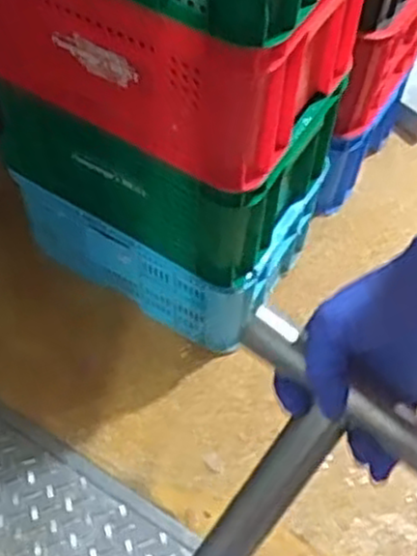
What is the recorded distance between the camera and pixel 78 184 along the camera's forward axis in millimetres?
1231

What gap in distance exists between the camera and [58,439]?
132.5 cm

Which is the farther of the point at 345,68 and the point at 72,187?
the point at 72,187

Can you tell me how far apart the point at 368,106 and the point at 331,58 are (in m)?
0.36

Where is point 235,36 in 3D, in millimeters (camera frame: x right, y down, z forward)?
(29, -260, 768)

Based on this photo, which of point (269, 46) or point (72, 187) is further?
point (72, 187)

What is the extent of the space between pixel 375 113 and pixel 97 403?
2.475ft

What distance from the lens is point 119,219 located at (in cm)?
125.7

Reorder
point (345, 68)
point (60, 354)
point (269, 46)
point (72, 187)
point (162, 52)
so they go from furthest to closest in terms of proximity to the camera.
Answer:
point (60, 354), point (72, 187), point (345, 68), point (162, 52), point (269, 46)

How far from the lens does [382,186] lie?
1593 millimetres

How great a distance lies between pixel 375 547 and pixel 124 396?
0.48m

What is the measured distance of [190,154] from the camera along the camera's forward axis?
949 mm

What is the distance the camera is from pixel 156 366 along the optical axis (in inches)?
54.72

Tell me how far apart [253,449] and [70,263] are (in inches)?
19.25

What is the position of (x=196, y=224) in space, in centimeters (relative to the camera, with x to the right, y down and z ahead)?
(-1.9, -8.3, 112.7)

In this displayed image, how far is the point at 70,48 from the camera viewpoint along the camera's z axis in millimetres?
976

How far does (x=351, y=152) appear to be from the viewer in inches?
56.64

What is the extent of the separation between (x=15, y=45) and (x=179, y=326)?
62.1 centimetres

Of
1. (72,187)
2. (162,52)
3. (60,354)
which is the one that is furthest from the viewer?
(60,354)

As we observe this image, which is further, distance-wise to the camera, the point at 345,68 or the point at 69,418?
the point at 69,418

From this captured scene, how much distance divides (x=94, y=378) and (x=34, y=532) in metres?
0.27

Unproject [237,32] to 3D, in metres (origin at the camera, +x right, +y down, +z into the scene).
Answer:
(0.032, -0.263, 0.764)

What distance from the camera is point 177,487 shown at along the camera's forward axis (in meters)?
1.29
